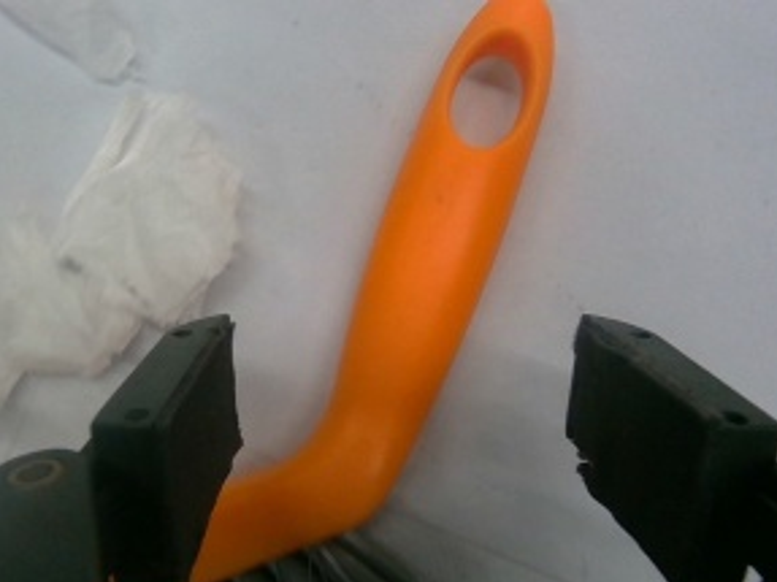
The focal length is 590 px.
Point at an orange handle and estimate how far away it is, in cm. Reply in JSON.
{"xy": [291, 507], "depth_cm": 11.9}
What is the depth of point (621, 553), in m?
0.127
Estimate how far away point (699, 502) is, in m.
0.069
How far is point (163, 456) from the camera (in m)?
0.068
